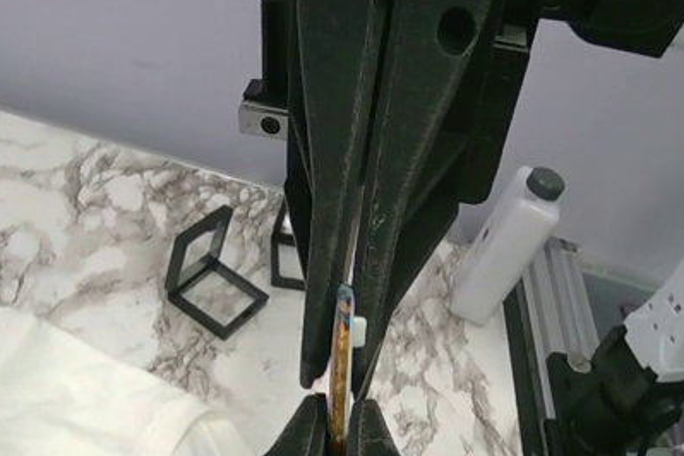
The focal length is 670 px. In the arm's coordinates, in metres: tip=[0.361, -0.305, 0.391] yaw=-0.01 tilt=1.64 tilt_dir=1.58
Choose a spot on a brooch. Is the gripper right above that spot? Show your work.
Brooch: pixel (343, 336)
Spot straight below the gripper: (341, 411)
Error right in the picture: about -0.005 m
Error up in the picture: about 0.004 m
Picture right, in the arm's axes = (cos(yaw), sin(yaw)) = (cos(-0.01), sin(-0.01)) = (1.000, -0.010)
Picture up, in the arm's axes = (-sin(yaw), cos(yaw)) = (0.010, 1.000)
Move = error right * picture right + error up * picture up = -0.005 * (1.000, -0.010) + 0.004 * (0.010, 1.000) = (-0.005, 0.004) m
Goal = tip + move = (0.361, -0.305) + (-0.005, 0.004) = (0.356, -0.301) m
Length of the move = sqrt((-0.005)^2 + 0.004^2) = 0.006 m
Lined up (within 0.02 m)? 0.006 < 0.02, so yes
